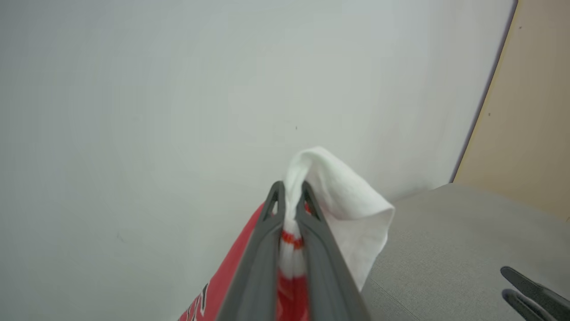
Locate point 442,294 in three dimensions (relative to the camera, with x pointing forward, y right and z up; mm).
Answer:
(438, 327, -261)

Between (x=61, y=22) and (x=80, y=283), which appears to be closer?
(x=61, y=22)

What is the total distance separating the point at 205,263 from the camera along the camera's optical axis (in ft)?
1.878

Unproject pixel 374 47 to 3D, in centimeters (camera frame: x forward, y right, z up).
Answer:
(65.8, 27.2, 37.3)

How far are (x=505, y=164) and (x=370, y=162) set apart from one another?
994mm

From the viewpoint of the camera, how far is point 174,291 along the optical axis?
0.546 meters

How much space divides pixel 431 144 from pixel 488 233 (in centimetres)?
59.6

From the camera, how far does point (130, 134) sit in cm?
38.4

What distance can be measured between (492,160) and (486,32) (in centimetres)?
70.5

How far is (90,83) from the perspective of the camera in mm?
329

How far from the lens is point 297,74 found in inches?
21.22

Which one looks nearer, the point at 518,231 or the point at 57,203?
the point at 57,203

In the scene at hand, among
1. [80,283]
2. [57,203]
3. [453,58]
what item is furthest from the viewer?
[453,58]

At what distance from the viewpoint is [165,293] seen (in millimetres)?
534

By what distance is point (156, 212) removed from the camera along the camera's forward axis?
1.494ft

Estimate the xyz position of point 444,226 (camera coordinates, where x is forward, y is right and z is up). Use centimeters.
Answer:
(65.1, 48.6, -17.4)

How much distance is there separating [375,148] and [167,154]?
715 millimetres

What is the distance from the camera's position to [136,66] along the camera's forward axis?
357 millimetres

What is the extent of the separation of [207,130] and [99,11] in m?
0.245

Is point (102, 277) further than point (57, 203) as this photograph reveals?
Yes

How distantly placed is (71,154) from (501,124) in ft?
5.934

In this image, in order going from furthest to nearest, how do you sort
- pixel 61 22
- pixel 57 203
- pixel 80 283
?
pixel 80 283
pixel 57 203
pixel 61 22

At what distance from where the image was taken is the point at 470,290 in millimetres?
442
